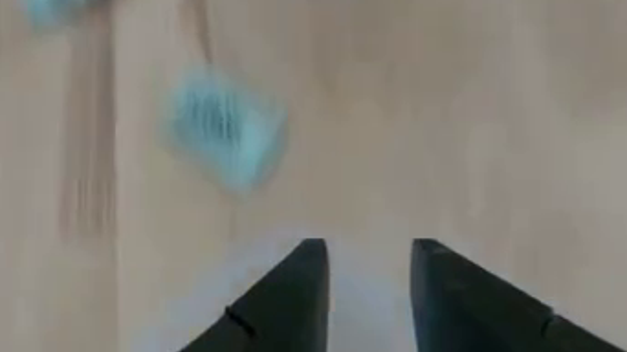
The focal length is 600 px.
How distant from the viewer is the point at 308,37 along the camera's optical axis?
0.27 metres

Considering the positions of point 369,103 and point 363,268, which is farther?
point 369,103

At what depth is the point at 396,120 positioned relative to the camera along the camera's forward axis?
0.24 m

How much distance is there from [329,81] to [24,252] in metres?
0.15

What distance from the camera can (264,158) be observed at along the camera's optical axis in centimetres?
24.4

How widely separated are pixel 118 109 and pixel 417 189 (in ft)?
0.46

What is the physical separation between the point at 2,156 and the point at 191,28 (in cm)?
10.5

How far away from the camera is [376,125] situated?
242mm

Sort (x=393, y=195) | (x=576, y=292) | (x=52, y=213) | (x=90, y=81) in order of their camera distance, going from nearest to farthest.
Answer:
(x=576, y=292)
(x=393, y=195)
(x=52, y=213)
(x=90, y=81)

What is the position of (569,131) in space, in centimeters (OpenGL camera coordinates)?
(9.8, 1.7, -22.7)

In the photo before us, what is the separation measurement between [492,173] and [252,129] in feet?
0.32

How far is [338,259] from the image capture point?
0.732 ft

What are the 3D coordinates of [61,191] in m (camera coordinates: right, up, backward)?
(-0.110, -0.007, -0.257)

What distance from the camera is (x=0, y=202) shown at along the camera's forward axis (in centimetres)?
26.0

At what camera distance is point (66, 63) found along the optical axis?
28.5 centimetres

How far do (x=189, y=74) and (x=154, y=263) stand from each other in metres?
0.09

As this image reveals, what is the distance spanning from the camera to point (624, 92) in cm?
22.8

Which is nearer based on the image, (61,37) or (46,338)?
(46,338)

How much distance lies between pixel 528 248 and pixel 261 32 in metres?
0.15

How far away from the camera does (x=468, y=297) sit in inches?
3.12

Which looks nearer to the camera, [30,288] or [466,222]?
[466,222]

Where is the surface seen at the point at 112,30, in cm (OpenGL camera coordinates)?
(-9.9, 7.2, -28.8)

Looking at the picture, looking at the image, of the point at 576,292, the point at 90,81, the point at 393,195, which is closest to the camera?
the point at 576,292
